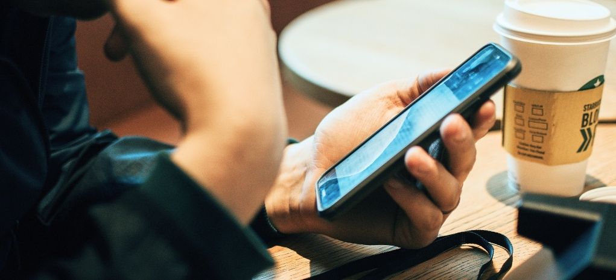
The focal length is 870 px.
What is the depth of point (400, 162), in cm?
47.2
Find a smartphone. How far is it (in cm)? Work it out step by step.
Pixel: (412, 128)
Edge pixels: (317, 207), (508, 52)
Apparent span = √((508 − 317)² + (207 − 52)²) = 246 px
True span ≈ 13.8 cm
Distance = focal length × true span / apparent span = 870 × 13.8 / 246 = 48.8 cm
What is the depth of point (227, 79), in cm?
38.2
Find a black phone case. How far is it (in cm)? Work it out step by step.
Pixel: (426, 143)
Edge pixels: (327, 218), (518, 63)
Apparent span = √((518 − 327)² + (218 − 63)²) = 246 px
True span ≈ 13.4 cm
Distance = focal length × true span / apparent span = 870 × 13.4 / 246 = 47.4 cm
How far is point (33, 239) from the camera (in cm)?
57.0
